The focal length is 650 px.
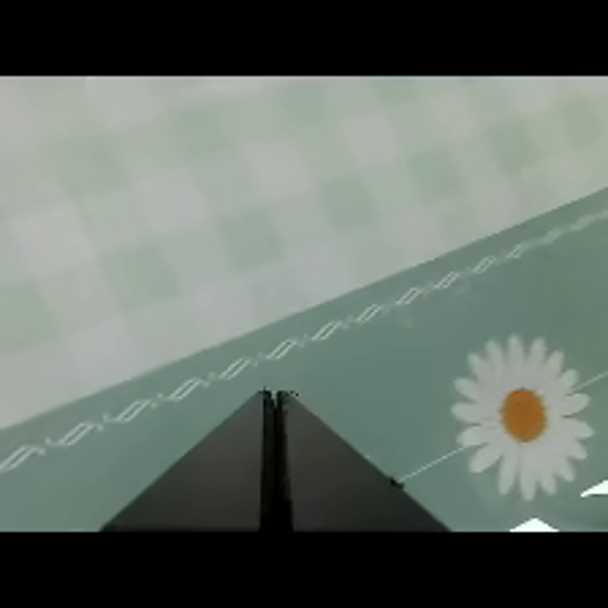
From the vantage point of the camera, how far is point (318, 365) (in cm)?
43.6

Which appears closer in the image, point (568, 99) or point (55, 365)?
point (55, 365)

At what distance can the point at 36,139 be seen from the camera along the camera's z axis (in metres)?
0.398

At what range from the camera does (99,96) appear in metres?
0.414

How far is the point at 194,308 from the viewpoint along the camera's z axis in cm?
41.6

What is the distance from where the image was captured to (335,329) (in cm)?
44.4

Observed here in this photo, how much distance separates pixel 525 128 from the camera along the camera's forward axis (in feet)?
1.750

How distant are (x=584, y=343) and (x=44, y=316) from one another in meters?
0.397

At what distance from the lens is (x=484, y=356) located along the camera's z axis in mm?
478

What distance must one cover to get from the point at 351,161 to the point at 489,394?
19.7 centimetres

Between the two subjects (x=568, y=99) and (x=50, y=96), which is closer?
(x=50, y=96)

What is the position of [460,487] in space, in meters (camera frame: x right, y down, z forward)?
(0.123, 0.121, 0.454)

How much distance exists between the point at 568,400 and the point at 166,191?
334 mm

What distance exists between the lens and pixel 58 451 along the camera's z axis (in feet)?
1.236

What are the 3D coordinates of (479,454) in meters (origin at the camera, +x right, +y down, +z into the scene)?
(0.139, 0.100, 0.463)

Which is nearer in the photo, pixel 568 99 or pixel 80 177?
pixel 80 177

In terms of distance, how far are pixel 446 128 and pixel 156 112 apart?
0.226 meters

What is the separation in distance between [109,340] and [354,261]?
0.576 ft

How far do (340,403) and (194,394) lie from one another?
9.9 cm

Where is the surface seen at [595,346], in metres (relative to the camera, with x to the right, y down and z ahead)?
(0.245, 0.025, 0.512)

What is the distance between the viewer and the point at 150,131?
42.5 centimetres
